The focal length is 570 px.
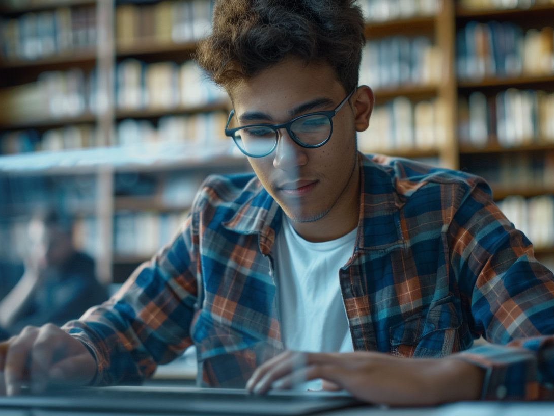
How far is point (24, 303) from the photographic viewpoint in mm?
674

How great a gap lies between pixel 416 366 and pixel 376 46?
106 inches

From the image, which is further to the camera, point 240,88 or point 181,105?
point 181,105

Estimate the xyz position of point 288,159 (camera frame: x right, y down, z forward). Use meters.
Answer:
(0.02, -0.08, 0.94)

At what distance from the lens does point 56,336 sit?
2.46 feet

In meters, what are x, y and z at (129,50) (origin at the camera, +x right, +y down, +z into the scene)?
(-0.87, -0.93, 3.38)

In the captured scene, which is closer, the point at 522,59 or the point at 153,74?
the point at 522,59

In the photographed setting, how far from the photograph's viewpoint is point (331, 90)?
1.00m

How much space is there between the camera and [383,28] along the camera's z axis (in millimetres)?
3056

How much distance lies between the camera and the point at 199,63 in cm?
120

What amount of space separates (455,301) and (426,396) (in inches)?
16.8

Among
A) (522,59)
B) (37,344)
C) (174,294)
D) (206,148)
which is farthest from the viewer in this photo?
(522,59)

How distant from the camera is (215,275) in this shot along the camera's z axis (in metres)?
1.11

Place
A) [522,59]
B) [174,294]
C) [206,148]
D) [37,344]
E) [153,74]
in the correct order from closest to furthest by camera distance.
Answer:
1. [37,344]
2. [206,148]
3. [174,294]
4. [522,59]
5. [153,74]

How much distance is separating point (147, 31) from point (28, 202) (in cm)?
296

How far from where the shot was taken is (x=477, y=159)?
3010 millimetres

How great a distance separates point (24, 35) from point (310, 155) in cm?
325

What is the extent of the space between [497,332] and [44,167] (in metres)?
0.67

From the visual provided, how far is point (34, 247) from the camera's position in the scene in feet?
2.15

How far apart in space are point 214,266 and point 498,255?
20.7 inches

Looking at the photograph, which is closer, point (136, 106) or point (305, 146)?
point (305, 146)

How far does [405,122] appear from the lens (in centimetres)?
297

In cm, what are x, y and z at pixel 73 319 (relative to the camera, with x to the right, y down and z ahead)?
(-30, 16, 84)
